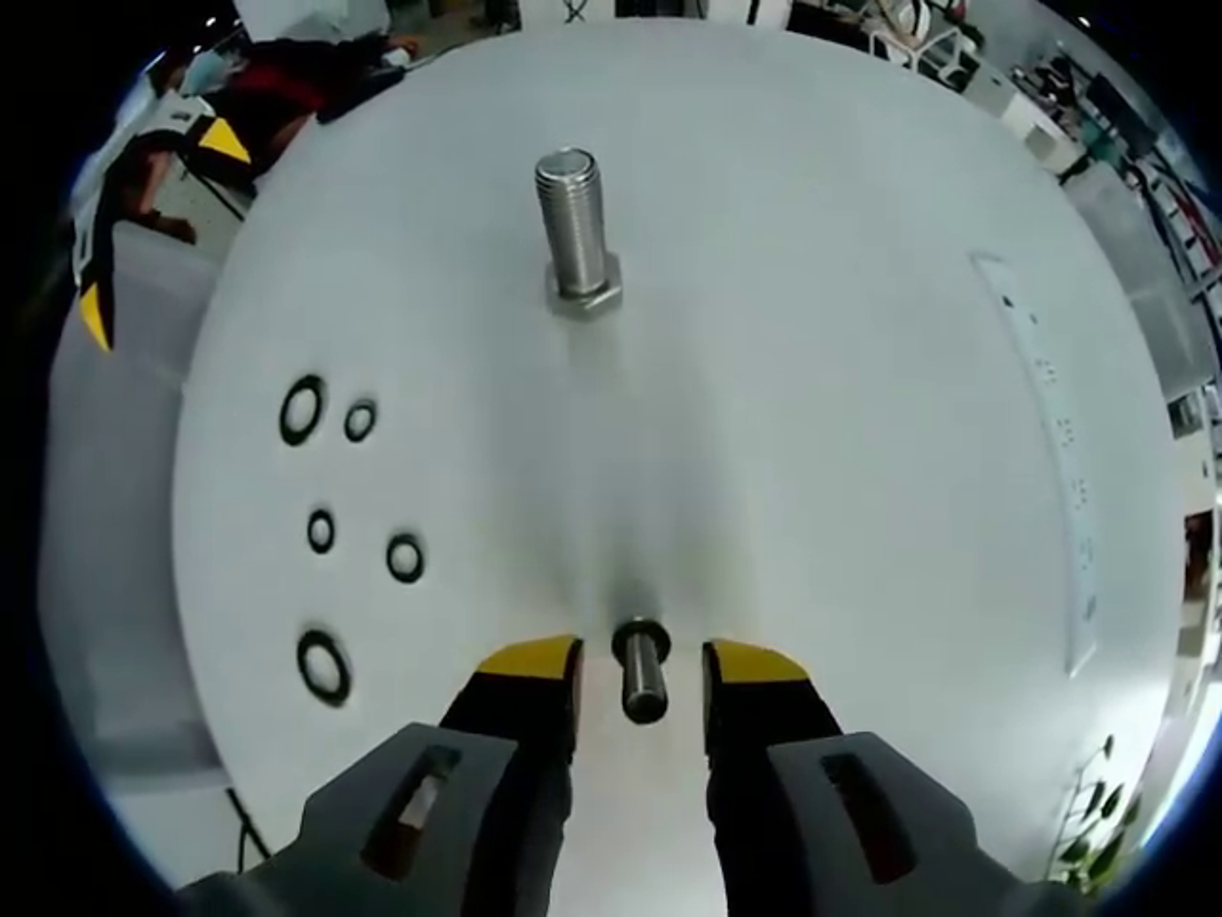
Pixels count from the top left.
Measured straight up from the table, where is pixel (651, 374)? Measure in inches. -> approx. 0 inches
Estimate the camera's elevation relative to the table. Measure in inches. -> approx. 5 inches
